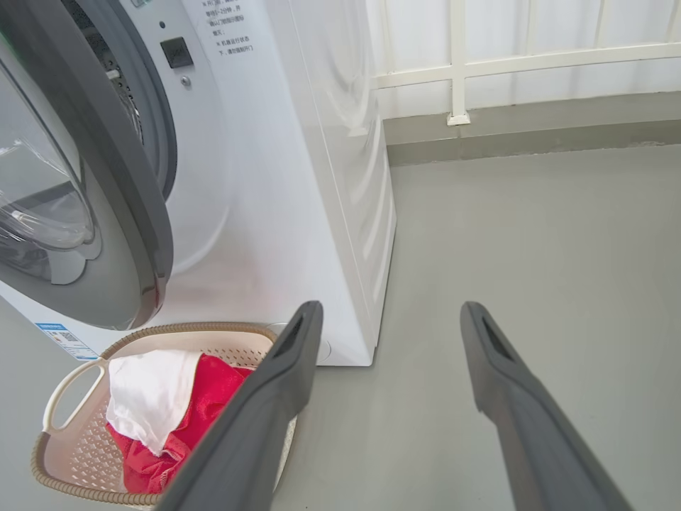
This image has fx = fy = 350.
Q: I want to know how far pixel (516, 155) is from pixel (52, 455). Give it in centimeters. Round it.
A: Approximately 113 cm.
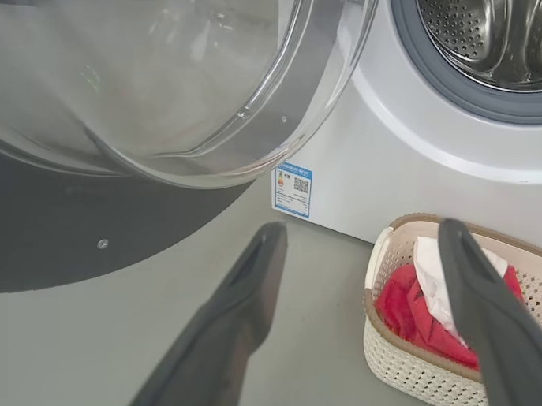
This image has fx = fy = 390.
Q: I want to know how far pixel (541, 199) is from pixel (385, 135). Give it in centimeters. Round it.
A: Approximately 23 cm.
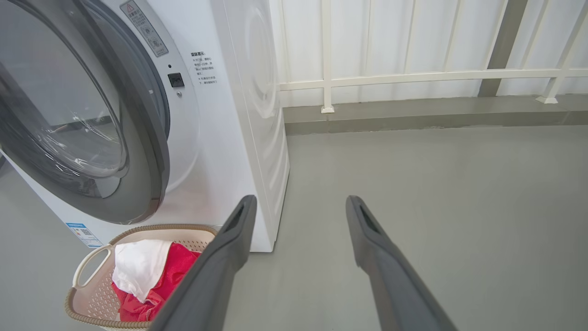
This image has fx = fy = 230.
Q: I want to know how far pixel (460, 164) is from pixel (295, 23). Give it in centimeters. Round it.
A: Approximately 91 cm.
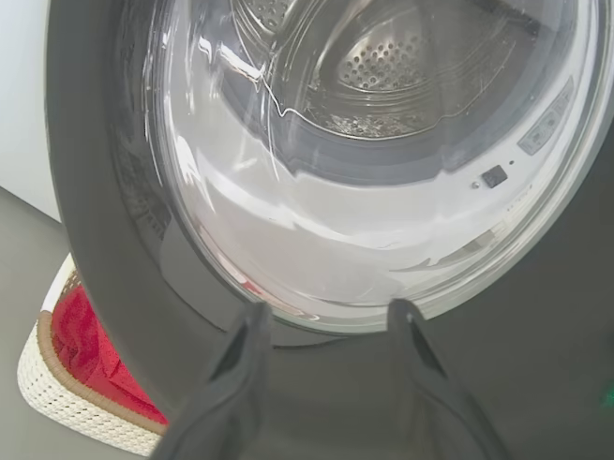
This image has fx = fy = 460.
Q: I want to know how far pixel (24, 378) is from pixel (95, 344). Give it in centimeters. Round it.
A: Approximately 7 cm.
